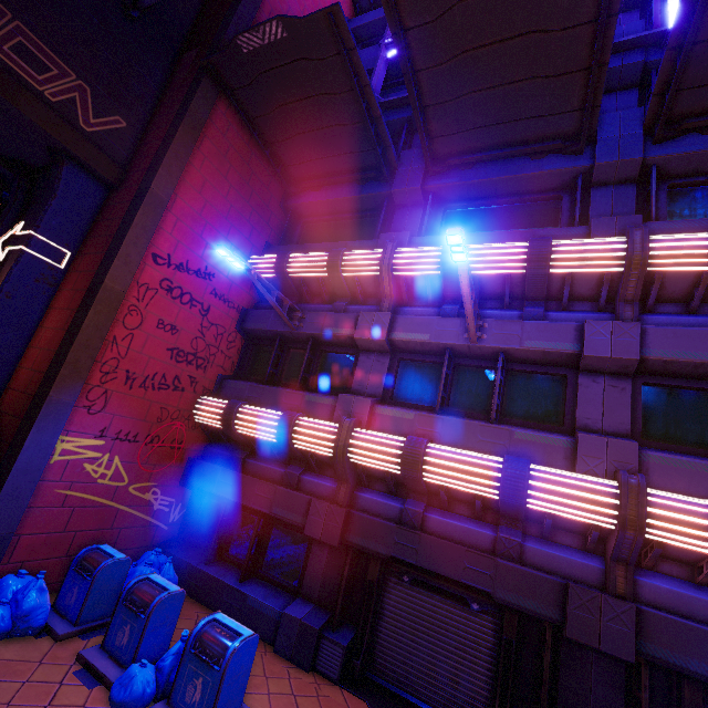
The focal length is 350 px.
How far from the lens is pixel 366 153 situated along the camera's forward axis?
10.5m

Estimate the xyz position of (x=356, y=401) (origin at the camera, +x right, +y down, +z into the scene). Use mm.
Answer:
(66, 1120, 8430)

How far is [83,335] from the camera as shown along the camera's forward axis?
23.7ft

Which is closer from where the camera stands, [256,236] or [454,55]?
[454,55]

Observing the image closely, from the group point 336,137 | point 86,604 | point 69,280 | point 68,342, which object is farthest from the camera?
point 336,137

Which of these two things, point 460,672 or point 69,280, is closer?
point 460,672

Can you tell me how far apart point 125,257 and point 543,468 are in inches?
372

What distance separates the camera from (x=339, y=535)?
748 centimetres

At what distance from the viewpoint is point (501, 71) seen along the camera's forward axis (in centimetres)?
769

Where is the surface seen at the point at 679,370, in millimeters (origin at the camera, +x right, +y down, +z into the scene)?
(5950, 293, 6465)

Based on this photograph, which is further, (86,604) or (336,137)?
(336,137)

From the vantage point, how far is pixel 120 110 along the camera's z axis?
9.38 m

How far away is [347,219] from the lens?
11.9 metres

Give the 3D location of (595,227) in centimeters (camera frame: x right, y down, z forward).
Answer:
(518, -272, 759)

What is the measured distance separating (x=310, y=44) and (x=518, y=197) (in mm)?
6222

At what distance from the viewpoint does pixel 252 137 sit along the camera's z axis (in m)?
11.0

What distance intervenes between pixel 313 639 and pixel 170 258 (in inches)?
360

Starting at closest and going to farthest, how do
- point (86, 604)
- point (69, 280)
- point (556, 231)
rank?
point (86, 604), point (556, 231), point (69, 280)

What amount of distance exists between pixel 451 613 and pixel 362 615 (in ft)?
5.90

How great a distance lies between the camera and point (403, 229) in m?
10.4

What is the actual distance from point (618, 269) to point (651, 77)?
5.95m

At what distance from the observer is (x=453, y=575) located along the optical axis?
6527mm

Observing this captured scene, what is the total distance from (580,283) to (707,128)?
422 cm
